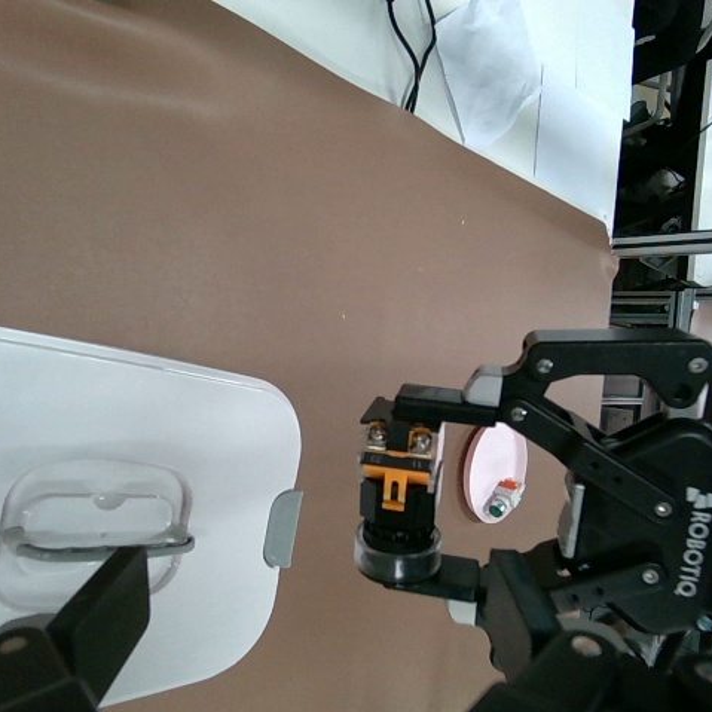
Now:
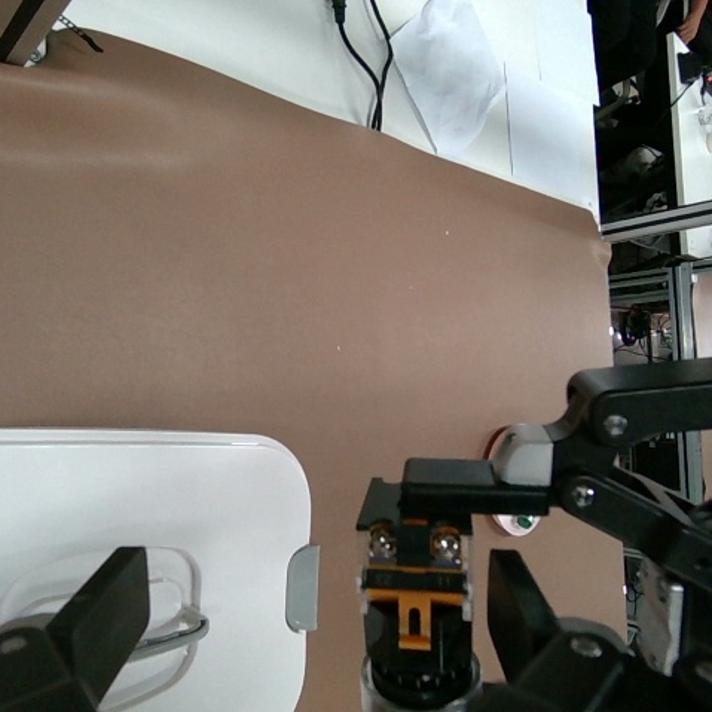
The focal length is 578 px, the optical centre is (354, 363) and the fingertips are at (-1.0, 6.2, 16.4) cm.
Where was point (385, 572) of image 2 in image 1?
[377, 454]
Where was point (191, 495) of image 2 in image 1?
[191, 424]
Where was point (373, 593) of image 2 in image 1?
[368, 469]
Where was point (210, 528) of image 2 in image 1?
[205, 457]
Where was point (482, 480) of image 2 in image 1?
[452, 399]
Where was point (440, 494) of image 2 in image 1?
[422, 405]
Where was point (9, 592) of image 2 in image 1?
[19, 483]
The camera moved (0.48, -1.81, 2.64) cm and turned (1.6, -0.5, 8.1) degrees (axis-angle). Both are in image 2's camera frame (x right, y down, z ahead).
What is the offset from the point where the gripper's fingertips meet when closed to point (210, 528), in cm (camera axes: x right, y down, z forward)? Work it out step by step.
Same point in image 1: (205, 457)
Lens distortion: small
With the camera's turn undone = (205, 457) rotated by (-1.6, 0.5, -8.1) degrees = (225, 493)
Shift in y = 493 - 528 = -35 px
Pixels from centre = 493 - 363 = 130 px
Depth = (focal length * move down - pixels from centre * move ahead) / shift = (578 * (-1.81) - 130 * 2.64) / (-35) = (-1046.18 - 343.2) / (-35) = -1389.38 / (-35) = 39.7 cm
Right of the camera = (x - centre x) * depth / focal length = (210 - 354) * 39.7 / 578 = -9.9 cm
Down from the camera = (y - centre y) * depth / focal length = (528 - 363) * 39.7 / 578 = 11.3 cm
From the fingertips = (right, down, depth) - fingertips = (-9.9, 11.3, 39.7) - (-1.0, 6.2, 16.4) = (-8.9, 5.1, 23.3) cm
Would closing now pinch that exact spot? no
